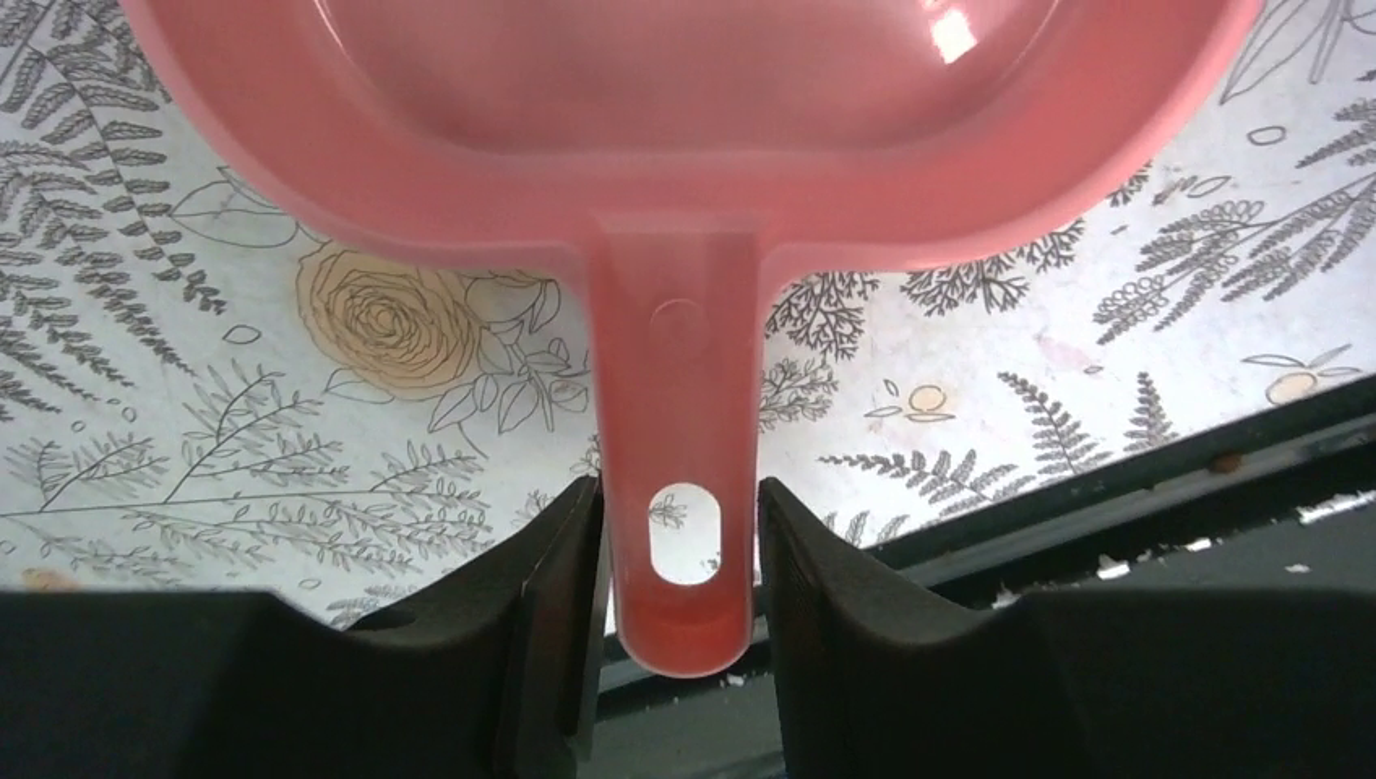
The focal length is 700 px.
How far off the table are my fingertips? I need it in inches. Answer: 0.6
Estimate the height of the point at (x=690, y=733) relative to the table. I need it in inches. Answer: 0.0
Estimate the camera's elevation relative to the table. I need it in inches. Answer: 4.8
